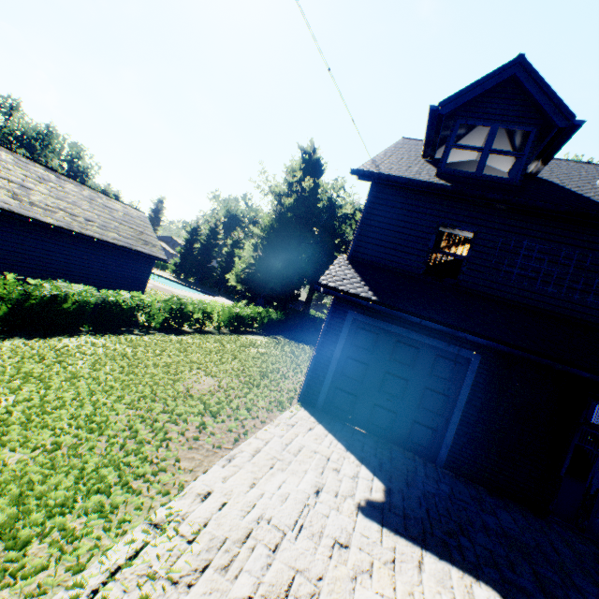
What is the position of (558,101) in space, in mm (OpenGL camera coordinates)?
(6224, 4761, -7203)

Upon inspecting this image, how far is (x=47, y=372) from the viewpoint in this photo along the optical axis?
676 cm

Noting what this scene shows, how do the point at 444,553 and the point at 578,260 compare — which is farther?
the point at 578,260

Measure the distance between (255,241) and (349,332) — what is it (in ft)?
153

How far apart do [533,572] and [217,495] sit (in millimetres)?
5076

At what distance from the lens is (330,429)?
7.56 metres

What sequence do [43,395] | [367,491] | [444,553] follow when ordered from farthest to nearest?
1. [43,395]
2. [367,491]
3. [444,553]

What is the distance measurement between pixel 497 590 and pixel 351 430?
163 inches

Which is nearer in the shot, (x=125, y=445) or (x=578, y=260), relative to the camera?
(x=125, y=445)

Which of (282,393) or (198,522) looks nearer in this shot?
(198,522)

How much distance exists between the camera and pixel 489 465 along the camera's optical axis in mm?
7227

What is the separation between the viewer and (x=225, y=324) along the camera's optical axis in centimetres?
2008

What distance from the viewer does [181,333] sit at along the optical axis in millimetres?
15289

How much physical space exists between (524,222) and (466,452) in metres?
5.92

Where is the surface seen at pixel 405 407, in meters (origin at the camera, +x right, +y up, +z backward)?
(2.83, -2.87, -7.96)

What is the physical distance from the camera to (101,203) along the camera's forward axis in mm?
15492

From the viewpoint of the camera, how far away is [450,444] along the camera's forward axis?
7.52m

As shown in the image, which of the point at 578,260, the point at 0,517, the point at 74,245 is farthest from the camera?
the point at 74,245

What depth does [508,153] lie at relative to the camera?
26.2 ft

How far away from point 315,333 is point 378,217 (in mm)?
32974

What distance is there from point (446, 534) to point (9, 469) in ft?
21.0

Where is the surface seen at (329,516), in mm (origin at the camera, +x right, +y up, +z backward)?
(445, -3168, -4379)

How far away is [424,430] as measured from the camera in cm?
778
